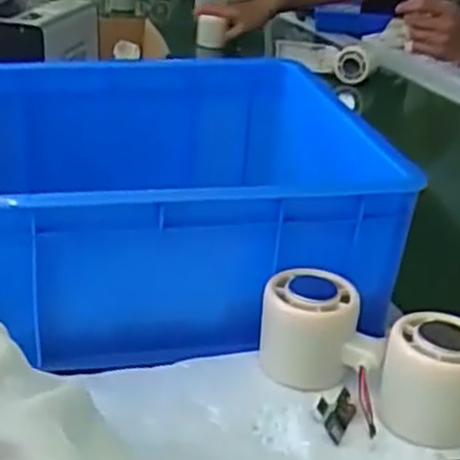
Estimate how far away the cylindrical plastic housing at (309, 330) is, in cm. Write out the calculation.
Edge pixels: (309, 268), (309, 390)
Physical size: about 7.5 cm
Apparent size = 390 - 268 = 122 px
Focal length: about 760 px
Distance from the camera = focal length * physical size / apparent size = 760 * 7.5 / 122 = 46.7 cm
